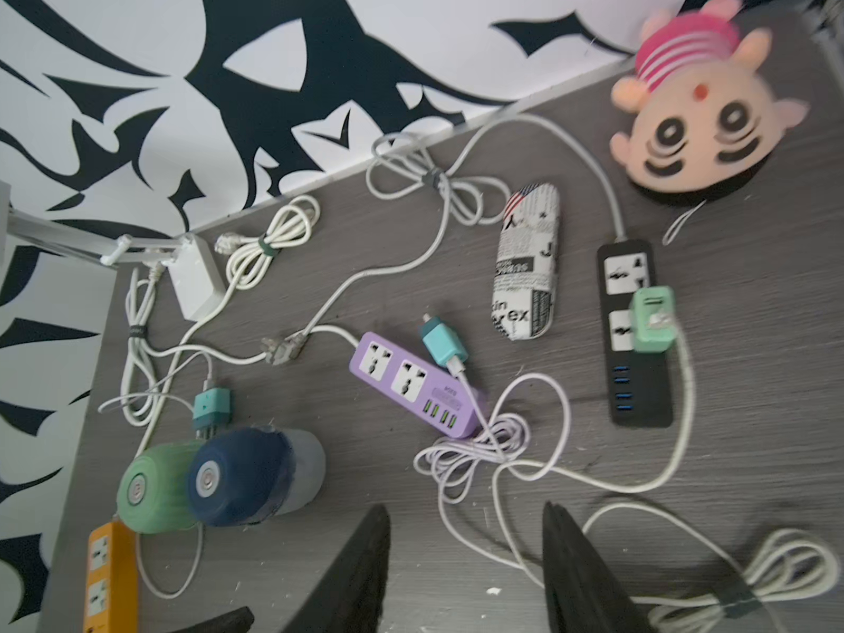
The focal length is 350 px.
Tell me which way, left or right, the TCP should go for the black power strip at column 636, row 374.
Looks like right.
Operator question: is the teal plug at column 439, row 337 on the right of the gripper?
Nope.
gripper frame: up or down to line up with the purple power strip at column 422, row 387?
It's down.
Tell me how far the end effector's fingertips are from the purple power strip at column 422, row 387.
Close to 28.0 centimeters.
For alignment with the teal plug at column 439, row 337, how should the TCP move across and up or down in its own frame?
You'd move 3.6 centimeters left and 9.1 centimeters down.
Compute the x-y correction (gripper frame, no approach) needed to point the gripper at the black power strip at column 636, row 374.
Go 13.8 centimeters right and 8.6 centimeters down.
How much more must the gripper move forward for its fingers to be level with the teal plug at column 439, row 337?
Close to 25.7 centimeters.
